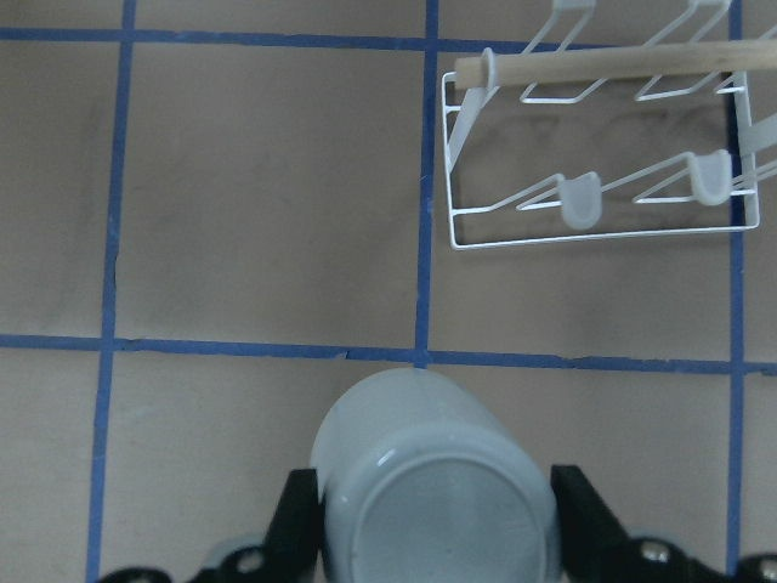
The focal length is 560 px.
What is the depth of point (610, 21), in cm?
43.2
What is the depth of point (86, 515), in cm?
42.0
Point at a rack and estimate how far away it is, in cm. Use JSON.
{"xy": [580, 197], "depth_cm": 27.2}
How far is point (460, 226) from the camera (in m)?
0.42
